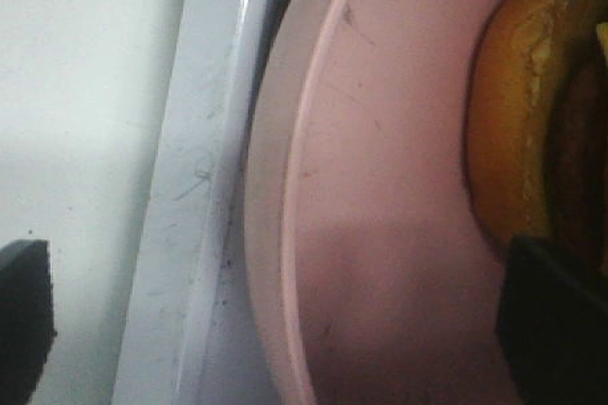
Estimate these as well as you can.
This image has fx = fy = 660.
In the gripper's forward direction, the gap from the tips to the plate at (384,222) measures 7 cm.
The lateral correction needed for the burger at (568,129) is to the right.
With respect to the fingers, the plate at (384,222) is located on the right.
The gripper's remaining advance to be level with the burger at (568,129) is 7 cm.
